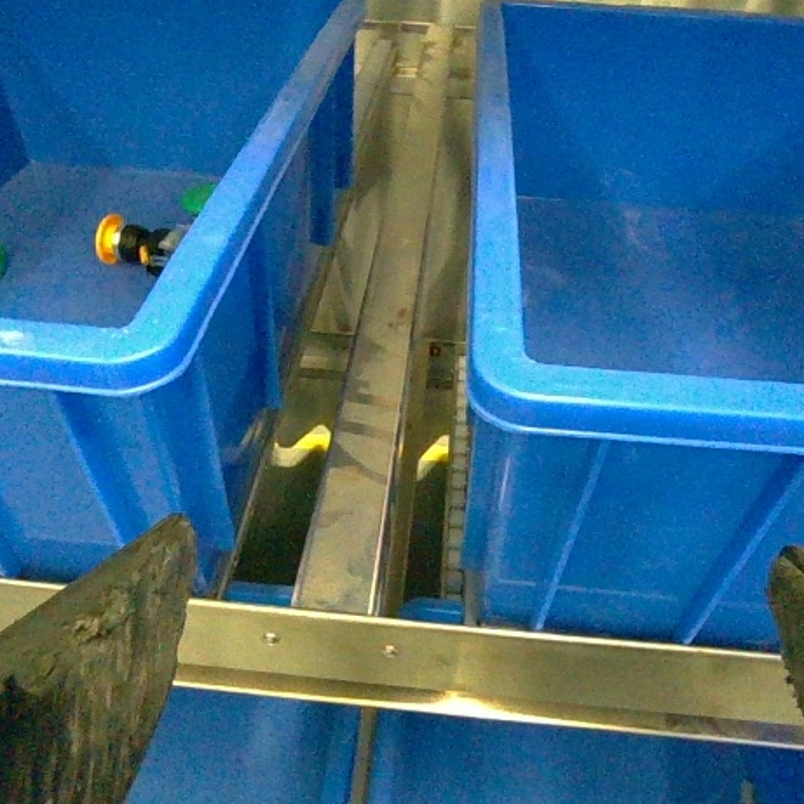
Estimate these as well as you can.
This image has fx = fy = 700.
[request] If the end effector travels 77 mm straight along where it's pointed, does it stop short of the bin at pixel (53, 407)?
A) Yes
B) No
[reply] A) Yes
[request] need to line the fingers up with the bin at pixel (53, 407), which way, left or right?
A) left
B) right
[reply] A) left
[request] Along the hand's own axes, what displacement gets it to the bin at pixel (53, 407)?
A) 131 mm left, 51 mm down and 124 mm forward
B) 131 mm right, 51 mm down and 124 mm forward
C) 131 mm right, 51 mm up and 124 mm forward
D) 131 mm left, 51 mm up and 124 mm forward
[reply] A) 131 mm left, 51 mm down and 124 mm forward
